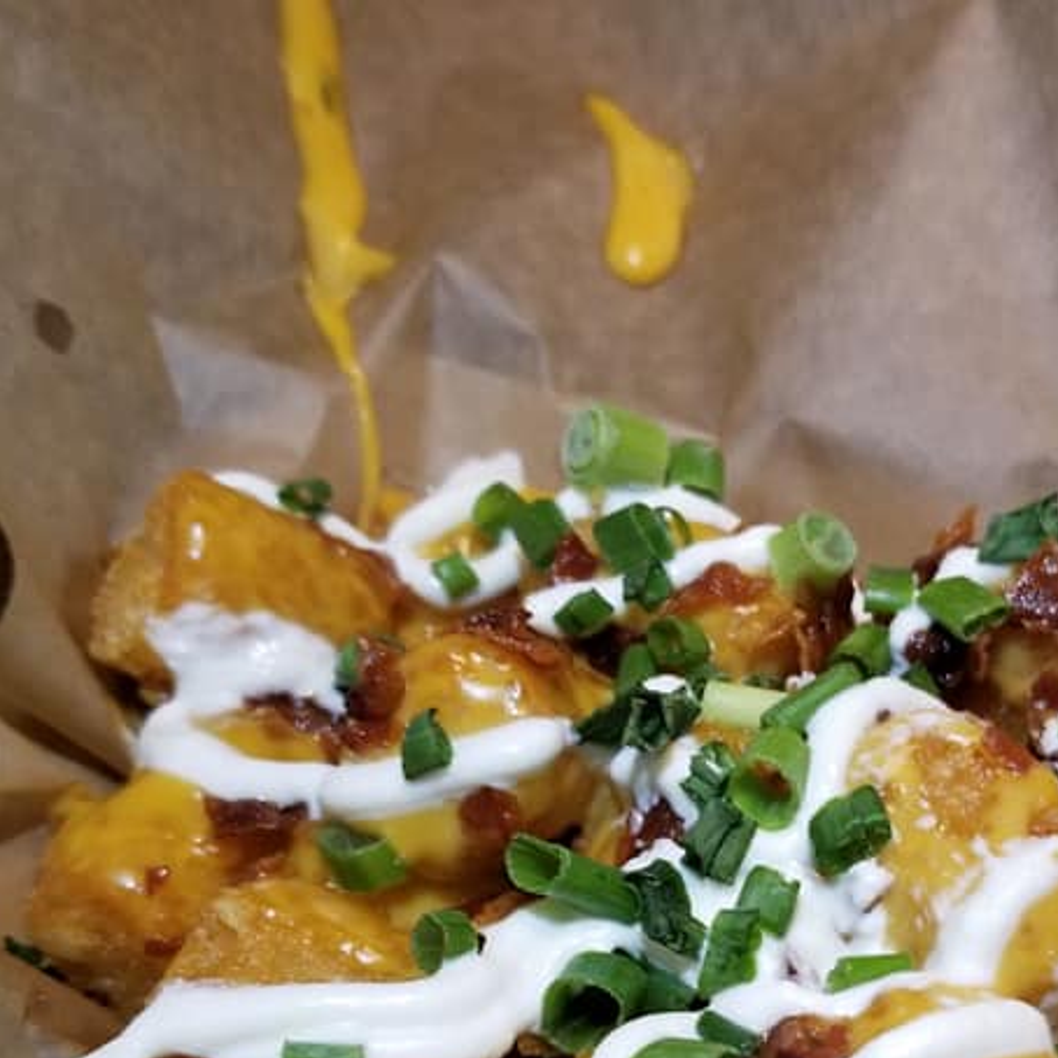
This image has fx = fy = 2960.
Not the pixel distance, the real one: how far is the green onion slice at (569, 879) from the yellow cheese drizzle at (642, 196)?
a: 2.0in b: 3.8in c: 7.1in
b: 3.8in
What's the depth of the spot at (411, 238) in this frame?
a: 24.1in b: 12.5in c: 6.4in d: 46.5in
b: 12.5in
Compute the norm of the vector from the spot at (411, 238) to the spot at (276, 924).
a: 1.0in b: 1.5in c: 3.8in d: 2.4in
c: 3.8in
